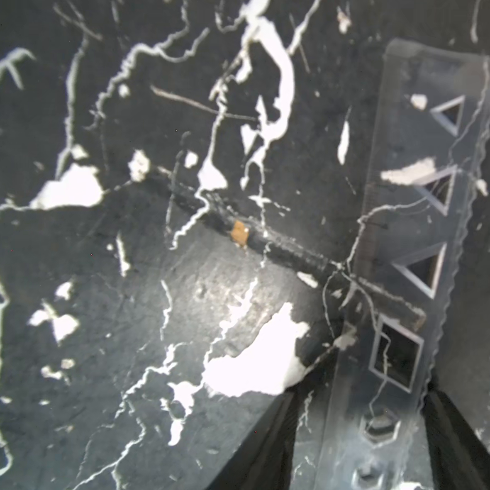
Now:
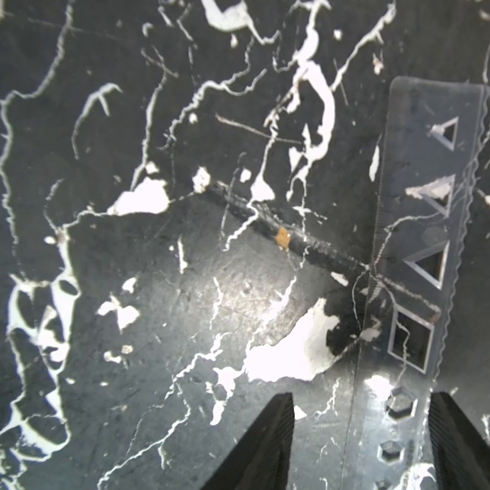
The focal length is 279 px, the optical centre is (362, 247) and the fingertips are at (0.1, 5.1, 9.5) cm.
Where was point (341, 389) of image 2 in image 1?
[315, 404]
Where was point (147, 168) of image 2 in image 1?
[73, 153]
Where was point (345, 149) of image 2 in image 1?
[308, 126]
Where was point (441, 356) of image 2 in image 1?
[430, 373]
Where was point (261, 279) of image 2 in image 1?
[216, 281]
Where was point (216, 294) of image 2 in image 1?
[165, 300]
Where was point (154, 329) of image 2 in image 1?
[97, 340]
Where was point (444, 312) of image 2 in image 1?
[435, 322]
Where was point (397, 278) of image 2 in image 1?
[376, 279]
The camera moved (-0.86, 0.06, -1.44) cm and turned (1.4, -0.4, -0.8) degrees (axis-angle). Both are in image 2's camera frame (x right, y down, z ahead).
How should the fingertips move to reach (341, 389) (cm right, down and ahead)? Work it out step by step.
In image 1: (315, 404)
Lens distortion: small
Corrected for the turn = (315, 404) rotated by (-1.4, 0.4, 0.8) degrees = (314, 412)
Disparity in x = 314 − 341 = -27 px
Pixels from centre = 314 − 362 = -48 px
Depth = (focal length × move right − pixels from centre × move ahead) / disparity = (279 × (-0.86) − (-48) × (-1.44)) / (-27) = (-239.94 − 69.12) / (-27) = -309.06 / (-27) = 11.4 cm
Right of the camera ≈ -0.8 cm
Down from the camera ≈ 5.4 cm
From the fingertips = (right, down, depth) − fingertips = (-0.8, 5.4, 11.4) − (0.1, 5.1, 9.5) = (-0.9, 0.3, 1.9) cm
Between the fingers? no
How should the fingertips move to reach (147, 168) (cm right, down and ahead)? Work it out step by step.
In image 1: (73, 153)
Lens distortion: small
Corrected for the turn = (73, 153) rotated by (-1.4, 0.4, 0.8) degrees = (81, 157)
Disparity in x = 81 − 147 = -66 px
Pixels from centre = 81 − 362 = -281 px
Depth = (focal length × move right − pixels from centre × move ahead) / disparity = (279 × (-0.86) − (-281) × (-1.44)) / (-66) = (-239.94 − 404.64) / (-66) = -644.58 / (-66) = 9.8 cm
Right of the camera ≈ -7.6 cm
Down from the camera ≈ -2.6 cm
From the fingertips = (right, down, depth) − fingertips = (-7.6, -2.6, 9.8) − (0.1, 5.1, 9.5) = (-7.7, -7.7, 0.3) cm
Between the fingers? no
